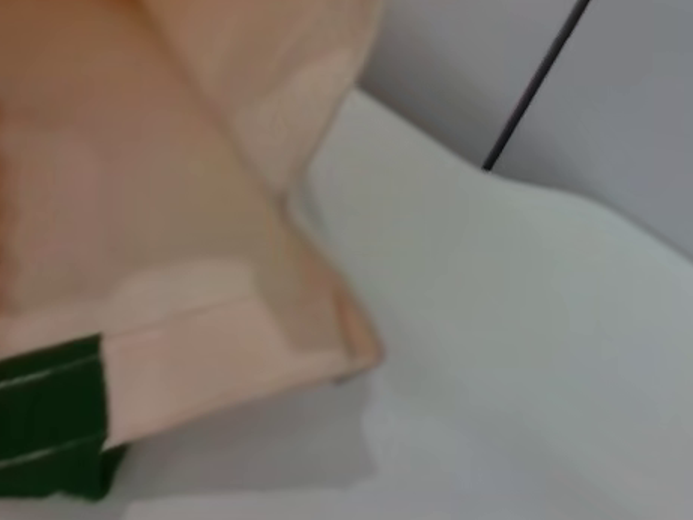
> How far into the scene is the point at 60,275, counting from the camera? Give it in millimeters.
about 276 millimeters
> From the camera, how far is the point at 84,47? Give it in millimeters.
about 323 millimeters
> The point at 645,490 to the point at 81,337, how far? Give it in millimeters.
about 182 millimeters
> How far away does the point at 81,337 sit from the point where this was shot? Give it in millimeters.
about 259 millimeters
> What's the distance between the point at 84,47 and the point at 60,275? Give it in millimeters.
about 92 millimeters
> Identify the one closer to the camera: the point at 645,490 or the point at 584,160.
the point at 645,490
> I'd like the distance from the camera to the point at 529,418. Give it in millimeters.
about 299 millimeters
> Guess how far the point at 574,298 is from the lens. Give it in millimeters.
about 334 millimeters
